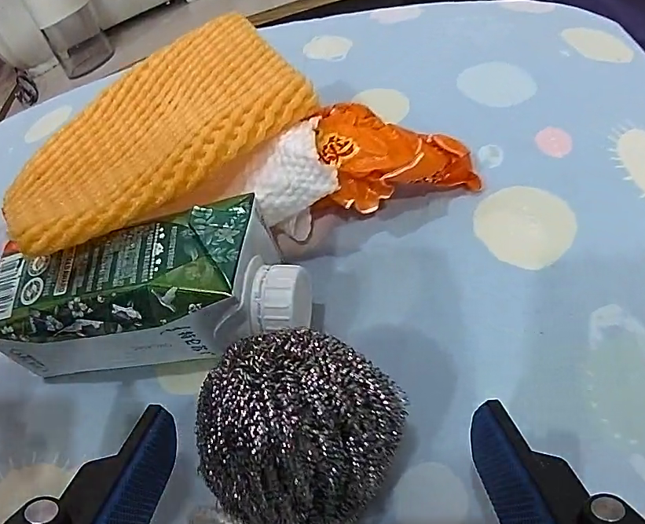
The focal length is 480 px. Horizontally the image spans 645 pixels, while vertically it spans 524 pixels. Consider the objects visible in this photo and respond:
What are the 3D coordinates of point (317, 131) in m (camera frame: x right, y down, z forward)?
(-0.002, -0.052, 0.190)

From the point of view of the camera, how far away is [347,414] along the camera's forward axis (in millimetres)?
117

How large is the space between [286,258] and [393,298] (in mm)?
51

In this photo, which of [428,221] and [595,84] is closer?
[428,221]

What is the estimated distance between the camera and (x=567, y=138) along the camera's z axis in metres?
0.221

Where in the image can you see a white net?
[298, 174]

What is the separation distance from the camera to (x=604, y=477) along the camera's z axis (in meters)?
0.126

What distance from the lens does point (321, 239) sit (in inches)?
8.35

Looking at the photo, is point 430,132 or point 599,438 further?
point 430,132

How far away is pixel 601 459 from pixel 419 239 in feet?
0.373

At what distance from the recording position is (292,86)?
0.582 ft

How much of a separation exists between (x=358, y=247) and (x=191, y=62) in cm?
10.7

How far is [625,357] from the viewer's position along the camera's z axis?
14.9 centimetres

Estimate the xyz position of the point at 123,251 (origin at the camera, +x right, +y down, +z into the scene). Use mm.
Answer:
(-71, -4, 164)

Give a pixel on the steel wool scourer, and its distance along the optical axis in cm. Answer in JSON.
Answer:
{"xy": [302, 452], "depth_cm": 11.1}

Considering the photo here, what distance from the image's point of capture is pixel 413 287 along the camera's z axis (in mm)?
187

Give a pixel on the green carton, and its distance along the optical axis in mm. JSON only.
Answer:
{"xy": [133, 295], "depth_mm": 155}

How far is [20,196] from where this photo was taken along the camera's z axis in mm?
166

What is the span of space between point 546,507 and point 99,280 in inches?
5.98

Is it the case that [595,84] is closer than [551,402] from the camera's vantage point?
No
